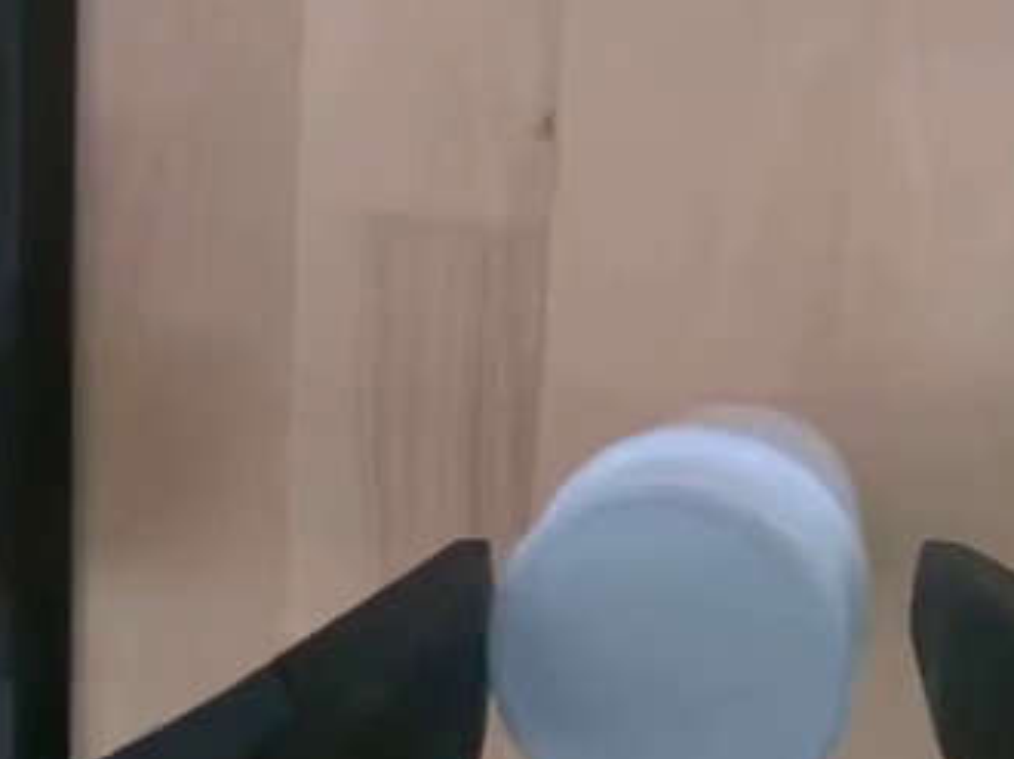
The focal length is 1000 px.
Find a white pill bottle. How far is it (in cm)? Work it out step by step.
Location: (677, 634)
Edges: (502, 586), (862, 646)
Size in the image = sqrt((862 - 502)^2 + (646 - 586)^2) = 365 px
True size ≈ 3.4 cm
Distance from the camera = focal length * true size / size in the image = 1000 * 3.4 / 365 = 9.3 cm
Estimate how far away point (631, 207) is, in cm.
15.9
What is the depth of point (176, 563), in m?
0.19
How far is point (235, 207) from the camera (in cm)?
17.6
